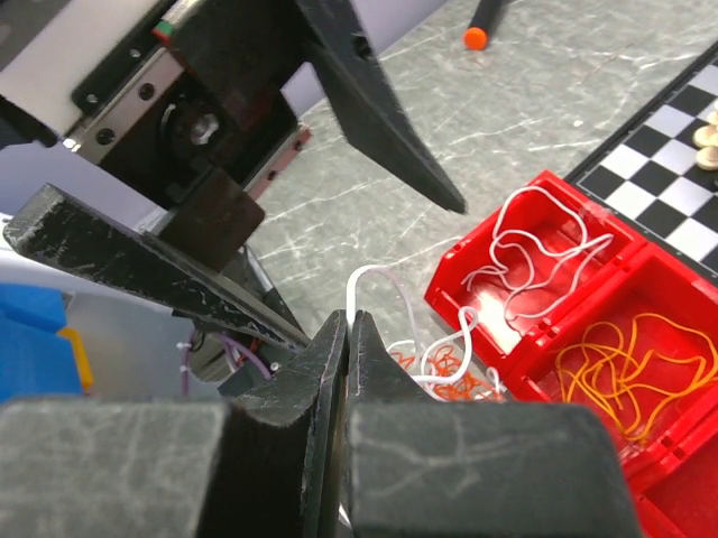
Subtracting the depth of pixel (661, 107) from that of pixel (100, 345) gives 13.2 cm.
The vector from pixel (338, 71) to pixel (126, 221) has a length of 66.5 cm.
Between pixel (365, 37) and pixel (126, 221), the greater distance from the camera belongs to pixel (126, 221).
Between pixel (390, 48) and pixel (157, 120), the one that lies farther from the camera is pixel (390, 48).
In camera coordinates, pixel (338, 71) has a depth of 16.4 cm.
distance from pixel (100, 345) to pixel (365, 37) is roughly 63.9 cm
